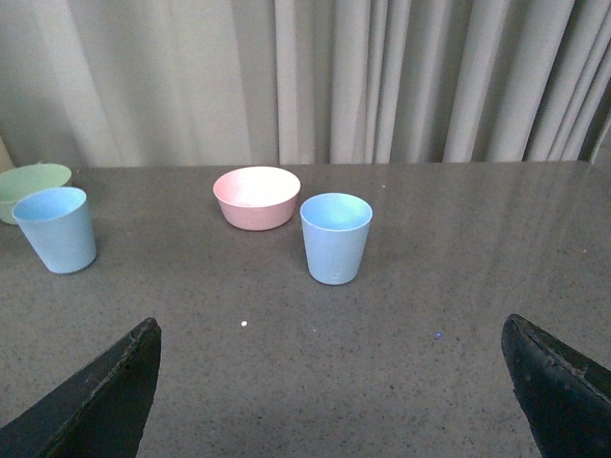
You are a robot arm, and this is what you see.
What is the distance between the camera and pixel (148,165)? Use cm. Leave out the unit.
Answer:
75.5
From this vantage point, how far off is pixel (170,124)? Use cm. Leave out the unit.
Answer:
71.8
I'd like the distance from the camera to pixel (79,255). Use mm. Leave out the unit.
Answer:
478
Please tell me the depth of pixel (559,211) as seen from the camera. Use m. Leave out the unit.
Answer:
0.612
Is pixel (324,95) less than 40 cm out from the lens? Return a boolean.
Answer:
False
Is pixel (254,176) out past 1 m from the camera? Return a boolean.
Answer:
False
